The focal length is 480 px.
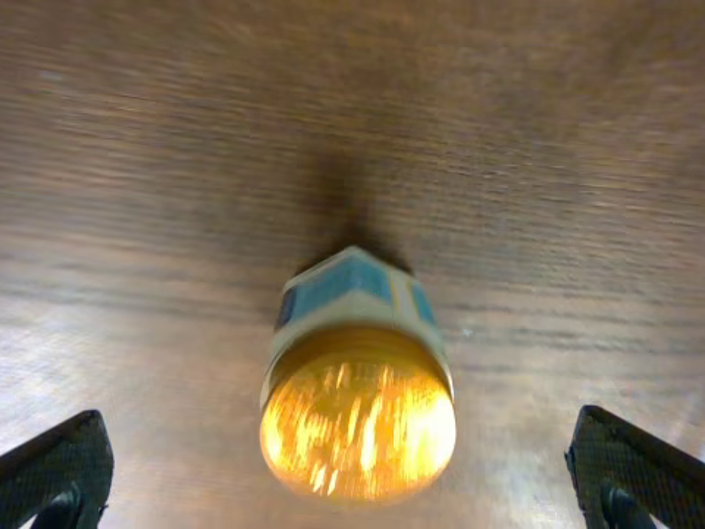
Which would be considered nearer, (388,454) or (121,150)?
(388,454)

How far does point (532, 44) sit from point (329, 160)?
0.061m

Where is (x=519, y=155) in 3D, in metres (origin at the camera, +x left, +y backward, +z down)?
(-0.047, -0.134, -0.031)

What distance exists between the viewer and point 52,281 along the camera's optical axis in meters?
0.145

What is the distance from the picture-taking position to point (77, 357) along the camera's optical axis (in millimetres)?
154

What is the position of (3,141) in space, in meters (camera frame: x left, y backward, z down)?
(0.098, -0.131, -0.034)

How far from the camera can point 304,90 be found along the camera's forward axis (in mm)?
127

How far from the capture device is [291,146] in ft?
0.434

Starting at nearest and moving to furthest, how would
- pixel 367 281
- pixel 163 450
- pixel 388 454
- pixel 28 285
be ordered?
1. pixel 388 454
2. pixel 367 281
3. pixel 28 285
4. pixel 163 450

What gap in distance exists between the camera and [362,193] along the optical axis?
0.450ft

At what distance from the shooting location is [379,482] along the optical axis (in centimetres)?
10.1

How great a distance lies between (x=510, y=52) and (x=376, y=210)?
55 mm

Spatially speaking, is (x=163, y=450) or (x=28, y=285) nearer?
(x=28, y=285)

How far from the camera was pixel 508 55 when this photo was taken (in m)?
0.125

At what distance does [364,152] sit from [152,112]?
2.33 inches

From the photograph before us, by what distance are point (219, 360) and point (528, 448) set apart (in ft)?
0.369

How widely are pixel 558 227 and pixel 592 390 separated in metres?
0.061

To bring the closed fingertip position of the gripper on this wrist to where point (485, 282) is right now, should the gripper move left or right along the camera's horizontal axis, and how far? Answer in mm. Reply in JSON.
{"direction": "right", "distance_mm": 43}

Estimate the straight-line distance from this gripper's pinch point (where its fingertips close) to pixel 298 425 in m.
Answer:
0.009

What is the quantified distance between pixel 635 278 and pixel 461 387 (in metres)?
0.064

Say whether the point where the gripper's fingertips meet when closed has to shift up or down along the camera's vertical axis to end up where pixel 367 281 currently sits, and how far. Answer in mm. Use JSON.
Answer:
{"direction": "up", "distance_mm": 30}

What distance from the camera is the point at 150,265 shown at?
5.67 inches

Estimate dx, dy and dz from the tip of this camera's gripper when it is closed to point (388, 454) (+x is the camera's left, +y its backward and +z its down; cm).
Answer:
(-1.0, -0.4, 0.6)

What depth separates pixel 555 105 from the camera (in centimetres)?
13.0

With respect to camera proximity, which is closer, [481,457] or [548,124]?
[548,124]

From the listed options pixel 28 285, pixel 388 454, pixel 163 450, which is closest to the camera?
pixel 388 454

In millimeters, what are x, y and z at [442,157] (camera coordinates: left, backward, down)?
(-25, -134, -30)
